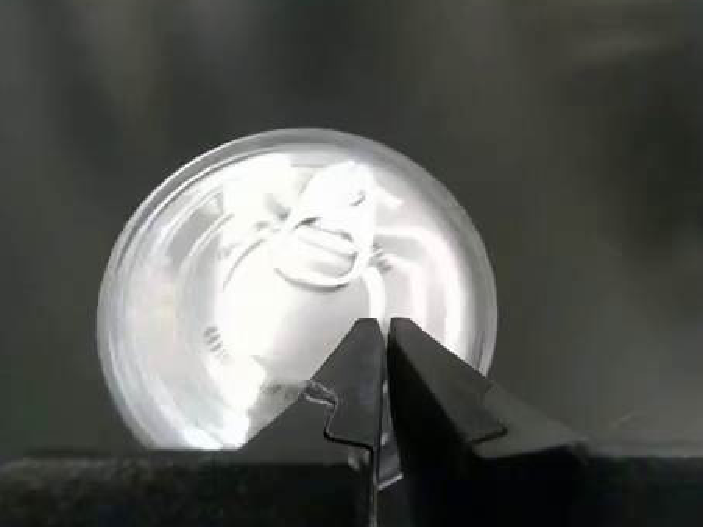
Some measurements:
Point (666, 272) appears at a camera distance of 16.5 centimeters.
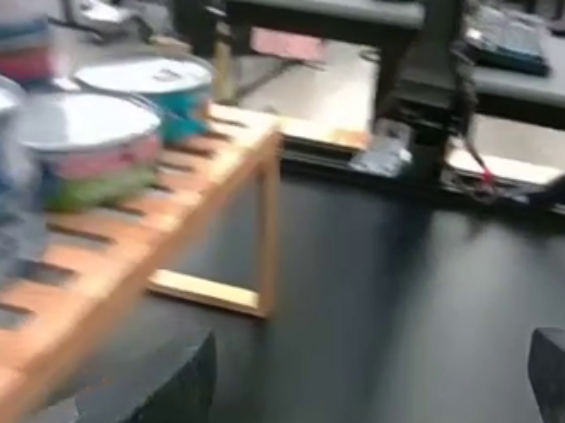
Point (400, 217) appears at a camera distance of 61.7 centimeters.
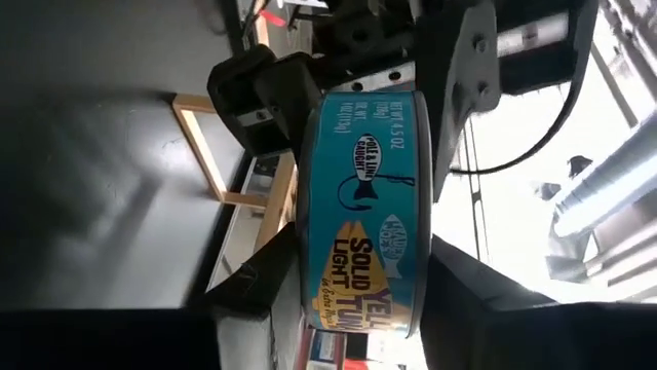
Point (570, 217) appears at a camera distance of 380.9 centimeters.
